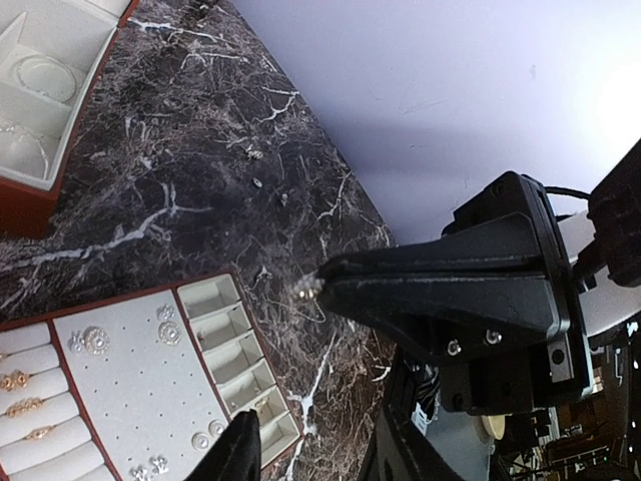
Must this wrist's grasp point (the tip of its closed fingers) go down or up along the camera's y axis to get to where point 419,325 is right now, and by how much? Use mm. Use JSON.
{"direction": "up", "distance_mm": 21}

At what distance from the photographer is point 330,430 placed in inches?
12.35

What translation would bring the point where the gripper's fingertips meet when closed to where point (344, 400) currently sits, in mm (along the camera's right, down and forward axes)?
(32, 119, 257)

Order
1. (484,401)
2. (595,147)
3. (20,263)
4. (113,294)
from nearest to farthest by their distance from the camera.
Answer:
(484,401)
(20,263)
(113,294)
(595,147)

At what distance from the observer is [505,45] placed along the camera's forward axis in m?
0.476

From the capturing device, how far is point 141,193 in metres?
0.257

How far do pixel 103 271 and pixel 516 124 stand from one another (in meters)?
0.658

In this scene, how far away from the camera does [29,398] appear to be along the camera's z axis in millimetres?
122

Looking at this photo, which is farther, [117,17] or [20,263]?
[117,17]

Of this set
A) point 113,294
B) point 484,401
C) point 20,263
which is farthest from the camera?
point 113,294

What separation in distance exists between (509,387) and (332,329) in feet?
0.908

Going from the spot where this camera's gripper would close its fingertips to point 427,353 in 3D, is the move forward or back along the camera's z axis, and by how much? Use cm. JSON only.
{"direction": "forward", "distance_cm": 4.2}

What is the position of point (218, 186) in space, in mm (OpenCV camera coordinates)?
(-94, -55, 334)

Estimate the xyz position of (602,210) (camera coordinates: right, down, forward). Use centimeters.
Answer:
(9.2, -1.0, 8.1)

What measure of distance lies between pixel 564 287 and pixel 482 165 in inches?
22.09

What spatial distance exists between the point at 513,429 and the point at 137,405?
3794 mm

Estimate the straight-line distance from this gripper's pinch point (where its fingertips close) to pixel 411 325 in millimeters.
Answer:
55

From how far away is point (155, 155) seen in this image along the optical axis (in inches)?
11.11

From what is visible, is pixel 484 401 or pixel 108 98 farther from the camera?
pixel 108 98

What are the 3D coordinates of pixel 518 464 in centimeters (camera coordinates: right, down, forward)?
(235.8, 253.9, 286.8)

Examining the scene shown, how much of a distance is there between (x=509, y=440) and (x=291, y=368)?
12.508 feet

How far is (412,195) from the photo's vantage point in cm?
67.3

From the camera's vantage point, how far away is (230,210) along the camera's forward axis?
334 millimetres

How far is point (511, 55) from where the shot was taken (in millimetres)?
480

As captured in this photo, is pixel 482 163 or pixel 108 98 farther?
pixel 482 163

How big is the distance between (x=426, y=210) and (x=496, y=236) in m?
0.595

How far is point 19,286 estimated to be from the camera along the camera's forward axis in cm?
15.6
